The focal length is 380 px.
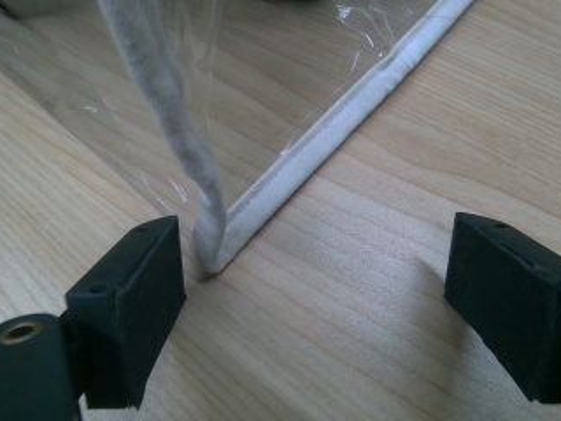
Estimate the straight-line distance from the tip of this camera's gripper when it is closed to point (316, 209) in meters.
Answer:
0.010

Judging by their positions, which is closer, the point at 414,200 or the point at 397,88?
the point at 414,200

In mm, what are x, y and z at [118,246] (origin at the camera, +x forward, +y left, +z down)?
(75, 32, 7)

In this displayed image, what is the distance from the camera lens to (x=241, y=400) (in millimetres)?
90

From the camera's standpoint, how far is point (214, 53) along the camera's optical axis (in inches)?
5.91

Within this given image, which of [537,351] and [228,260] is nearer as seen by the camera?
[537,351]

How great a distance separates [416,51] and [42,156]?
141 mm

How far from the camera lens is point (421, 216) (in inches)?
4.53

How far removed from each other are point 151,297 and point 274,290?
0.039 metres

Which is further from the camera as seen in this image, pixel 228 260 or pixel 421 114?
pixel 421 114

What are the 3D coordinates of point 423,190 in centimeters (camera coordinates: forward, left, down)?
(11.9, -4.5, -0.6)

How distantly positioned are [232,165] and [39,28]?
0.360ft

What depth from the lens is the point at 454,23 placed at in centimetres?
16.1

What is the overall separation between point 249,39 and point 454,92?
83 millimetres

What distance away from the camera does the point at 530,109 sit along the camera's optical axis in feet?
0.450

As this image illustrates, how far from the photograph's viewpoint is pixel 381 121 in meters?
0.134

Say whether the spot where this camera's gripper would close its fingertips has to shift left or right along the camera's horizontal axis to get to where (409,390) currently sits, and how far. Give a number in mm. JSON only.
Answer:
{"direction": "right", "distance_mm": 22}

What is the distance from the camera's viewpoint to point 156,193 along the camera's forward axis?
118 mm

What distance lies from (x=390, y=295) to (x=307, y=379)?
3.1 cm

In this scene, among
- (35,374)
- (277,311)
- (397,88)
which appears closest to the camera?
(35,374)

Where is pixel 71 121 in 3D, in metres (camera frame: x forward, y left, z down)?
(0.132, 0.073, -0.031)

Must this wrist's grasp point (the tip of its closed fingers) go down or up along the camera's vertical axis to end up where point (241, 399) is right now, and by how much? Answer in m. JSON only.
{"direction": "down", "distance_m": 0.036}

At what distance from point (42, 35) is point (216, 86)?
7.9 cm

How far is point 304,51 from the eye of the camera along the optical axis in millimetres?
151

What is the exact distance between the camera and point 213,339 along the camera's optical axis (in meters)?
0.097

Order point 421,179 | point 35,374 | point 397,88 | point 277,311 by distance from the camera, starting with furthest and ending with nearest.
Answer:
point 397,88 > point 421,179 > point 277,311 > point 35,374

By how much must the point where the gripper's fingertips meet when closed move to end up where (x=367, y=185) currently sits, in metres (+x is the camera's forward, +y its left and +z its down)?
(0.008, -0.018, -0.017)
